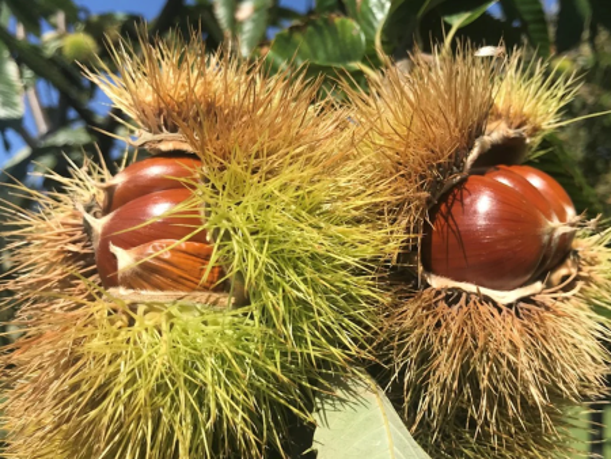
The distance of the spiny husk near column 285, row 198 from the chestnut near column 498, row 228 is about 5 centimeters.
